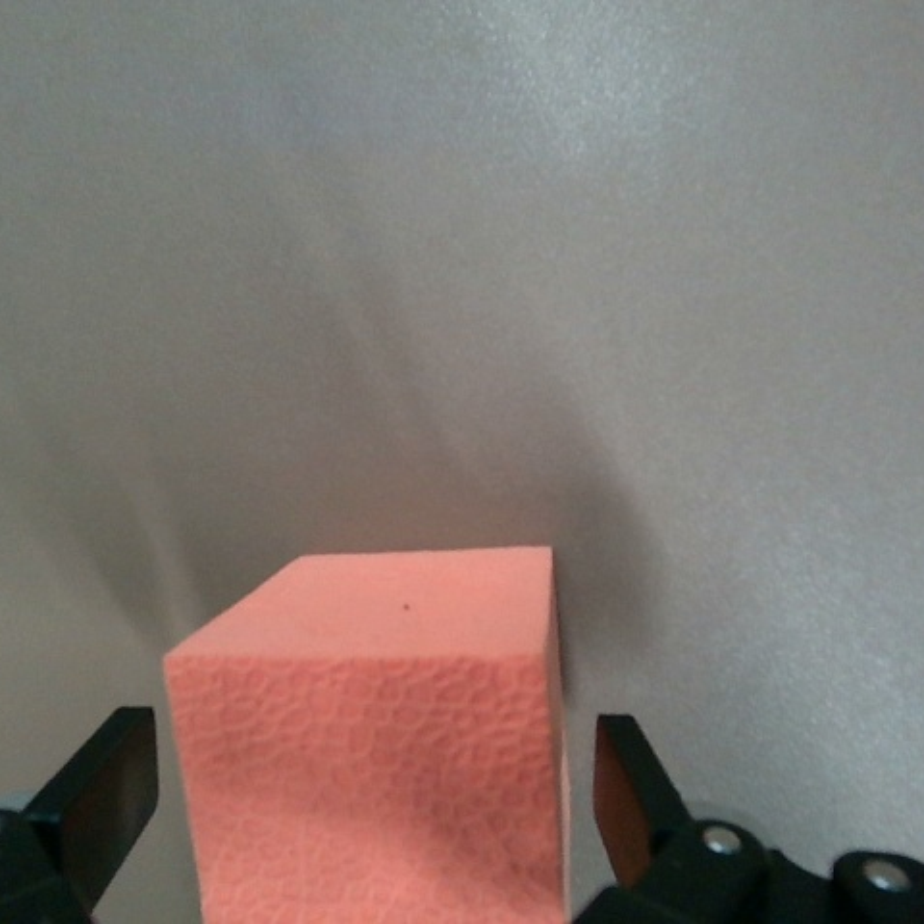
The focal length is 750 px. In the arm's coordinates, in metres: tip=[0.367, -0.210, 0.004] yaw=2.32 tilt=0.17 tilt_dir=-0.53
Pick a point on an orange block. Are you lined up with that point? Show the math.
Orange block: pixel (368, 713)
Where the gripper would land: (376, 752)
Offset right in the image ≈ 0.011 m
Offset up in the image ≈ 0.034 m
Image right, in the arm's axes = (cos(yaw), sin(yaw)) = (cos(2.32), sin(2.32)) = (-0.681, 0.732)
Image up, in the arm's axes = (-sin(yaw), cos(yaw)) = (-0.732, -0.681)
Move = offset right × image right + offset up × image up = 0.011 × (-0.681, 0.732) + 0.034 × (-0.732, -0.681) = (-0.032, -0.015) m
Target = tip + move = (0.367, -0.210) + (-0.032, -0.015) = (0.335, -0.225) m
Distance to move = √((-0.032)² + (-0.015)²) = 0.035 m
Lined up (within 0.02 m)? 0.035 ≥ 0.02, so no
